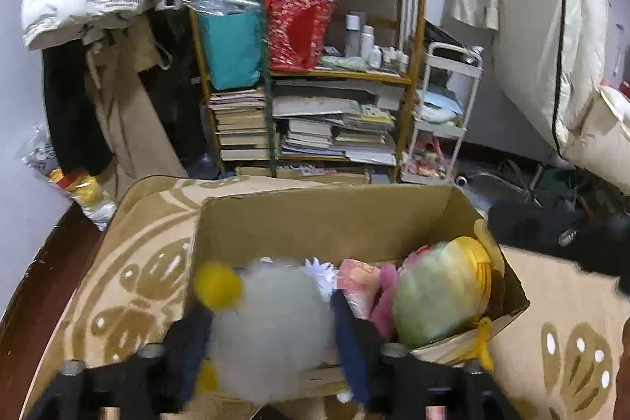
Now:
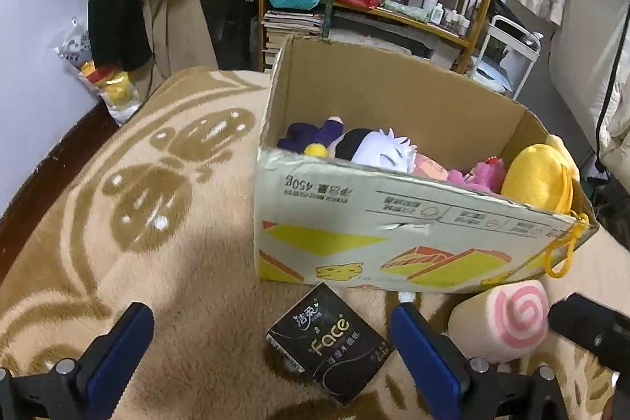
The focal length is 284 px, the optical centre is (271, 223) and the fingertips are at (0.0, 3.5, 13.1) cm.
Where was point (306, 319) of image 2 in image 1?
out of view
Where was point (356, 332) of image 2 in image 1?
out of view
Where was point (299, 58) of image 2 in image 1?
[216, 214]
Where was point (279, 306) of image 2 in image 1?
out of view
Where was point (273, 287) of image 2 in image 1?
[232, 407]
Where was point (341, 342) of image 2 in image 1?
out of view
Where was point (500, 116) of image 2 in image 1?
[424, 204]
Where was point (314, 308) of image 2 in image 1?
out of view
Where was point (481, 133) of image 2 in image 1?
[409, 224]
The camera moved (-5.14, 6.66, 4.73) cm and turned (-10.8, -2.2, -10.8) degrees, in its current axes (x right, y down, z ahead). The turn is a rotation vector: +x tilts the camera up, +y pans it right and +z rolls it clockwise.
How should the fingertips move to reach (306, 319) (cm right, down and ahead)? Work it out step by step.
Match in image 1: out of view, so can't triangulate
Depth ≈ 15.5 cm
Right of the camera ≈ 2.0 cm
Down from the camera ≈ 5.5 cm
Offset = (right, down, depth) - fingertips = (2.0, 5.5, 15.5) - (0.0, 3.5, 13.1) = (2.0, 2.0, 2.4) cm
Between the fingers? no
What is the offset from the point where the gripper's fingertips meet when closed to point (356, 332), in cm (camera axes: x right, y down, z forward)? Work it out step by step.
Match in image 1: out of view, so can't triangulate
Depth ≈ 15.1 cm
Right of the camera ≈ 4.9 cm
Down from the camera ≈ 6.3 cm
Offset = (right, down, depth) - fingertips = (4.9, 6.3, 15.1) - (0.0, 3.5, 13.1) = (4.9, 2.8, 2.0) cm
Between the fingers? no
